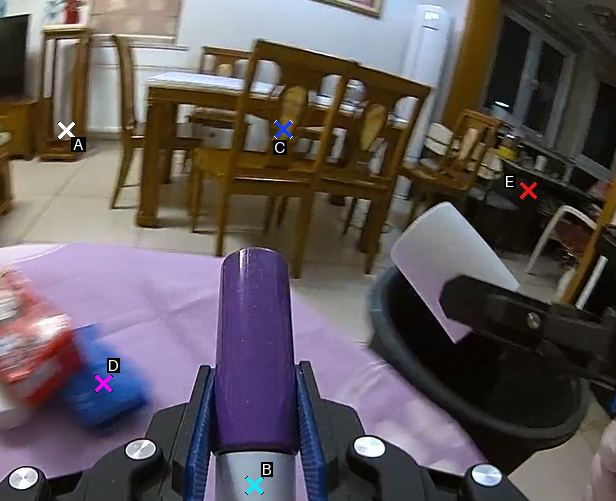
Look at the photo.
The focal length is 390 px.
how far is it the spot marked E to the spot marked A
4.23 m
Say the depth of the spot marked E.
3.18 m
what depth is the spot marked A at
2.92 m
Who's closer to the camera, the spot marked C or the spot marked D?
the spot marked D
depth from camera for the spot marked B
0.09 m
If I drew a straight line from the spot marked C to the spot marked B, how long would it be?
1.60 m
